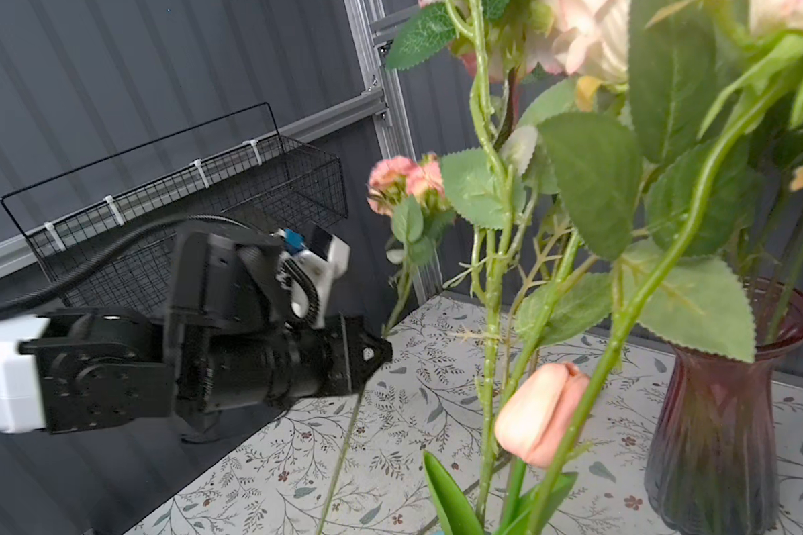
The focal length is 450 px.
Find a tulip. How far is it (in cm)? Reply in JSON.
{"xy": [534, 418], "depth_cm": 19.6}
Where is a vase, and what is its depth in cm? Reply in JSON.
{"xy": [713, 457], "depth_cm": 36.3}
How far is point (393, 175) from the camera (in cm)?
47.2
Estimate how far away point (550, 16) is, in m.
0.193
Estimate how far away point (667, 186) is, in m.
0.147
